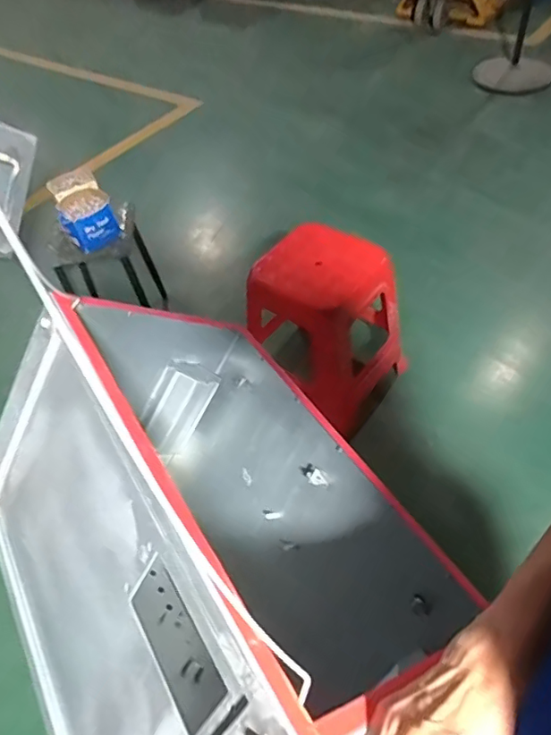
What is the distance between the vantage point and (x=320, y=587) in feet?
2.291

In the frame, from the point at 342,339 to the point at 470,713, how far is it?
115.0 cm

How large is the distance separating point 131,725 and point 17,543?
0.278m

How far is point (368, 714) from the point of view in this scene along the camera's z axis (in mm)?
363

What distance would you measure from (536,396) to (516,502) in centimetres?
34.6

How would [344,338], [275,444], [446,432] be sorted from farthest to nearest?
1. [446,432]
2. [344,338]
3. [275,444]

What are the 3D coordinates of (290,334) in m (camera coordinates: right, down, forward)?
(0.039, -0.086, 1.440)

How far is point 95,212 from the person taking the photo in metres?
1.600

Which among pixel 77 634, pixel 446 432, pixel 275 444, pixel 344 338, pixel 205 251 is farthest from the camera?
pixel 205 251

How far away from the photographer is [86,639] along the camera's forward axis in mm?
518

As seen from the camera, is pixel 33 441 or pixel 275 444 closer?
pixel 33 441

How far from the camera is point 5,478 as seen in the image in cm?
68.9

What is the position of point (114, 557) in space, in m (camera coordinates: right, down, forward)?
(-0.151, 0.177, 0.510)

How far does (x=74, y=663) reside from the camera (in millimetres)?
529

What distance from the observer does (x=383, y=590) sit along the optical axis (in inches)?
25.63

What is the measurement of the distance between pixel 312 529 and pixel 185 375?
283 mm

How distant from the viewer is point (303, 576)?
71.5cm

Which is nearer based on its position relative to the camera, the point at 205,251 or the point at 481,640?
the point at 481,640

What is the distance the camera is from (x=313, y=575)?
70.8cm

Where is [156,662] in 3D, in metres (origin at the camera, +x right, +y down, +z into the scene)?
(-0.097, 0.241, 0.447)

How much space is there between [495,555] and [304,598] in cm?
85.4

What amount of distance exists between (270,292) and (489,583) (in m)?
0.896

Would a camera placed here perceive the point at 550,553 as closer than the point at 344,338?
Yes
